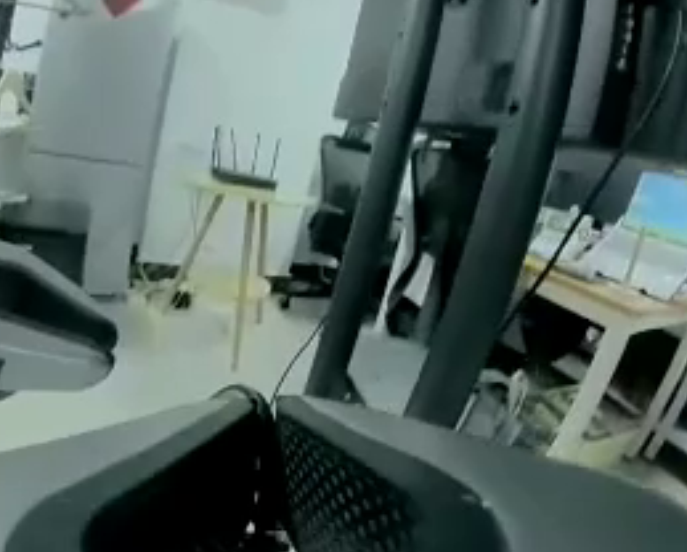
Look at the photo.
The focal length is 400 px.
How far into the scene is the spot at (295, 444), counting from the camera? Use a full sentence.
Seen from the camera, the spot at (295, 444) lies at a depth of 10.1 cm.
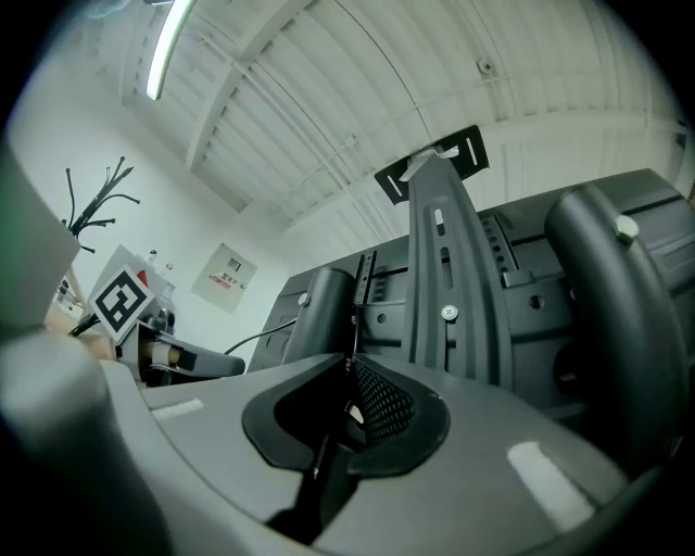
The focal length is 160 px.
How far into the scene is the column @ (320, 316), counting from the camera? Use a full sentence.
Seen from the camera, the column @ (320, 316) lies at a depth of 14.1 cm.
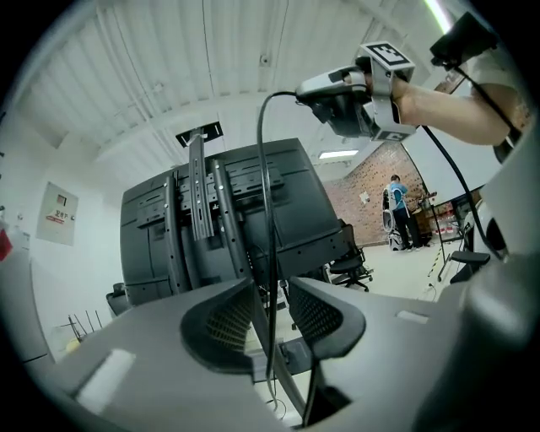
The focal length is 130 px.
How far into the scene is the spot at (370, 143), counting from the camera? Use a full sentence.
Seen from the camera, the spot at (370, 143) lies at a depth of 258.0 cm.
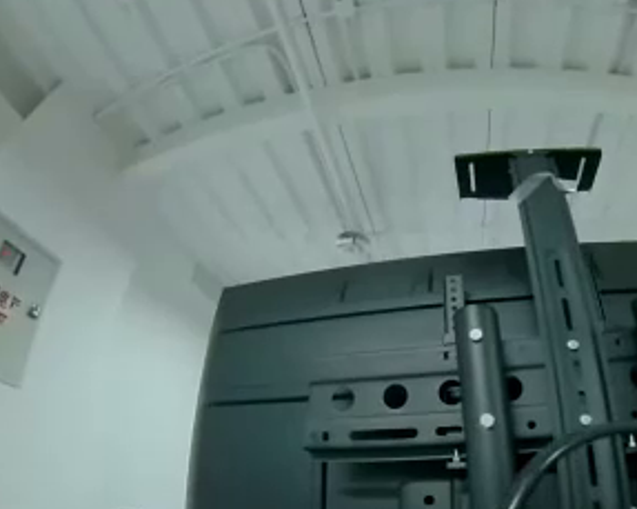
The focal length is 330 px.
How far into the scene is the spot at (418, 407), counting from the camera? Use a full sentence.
Seen from the camera, the spot at (418, 407) lies at a depth of 33.4 cm.
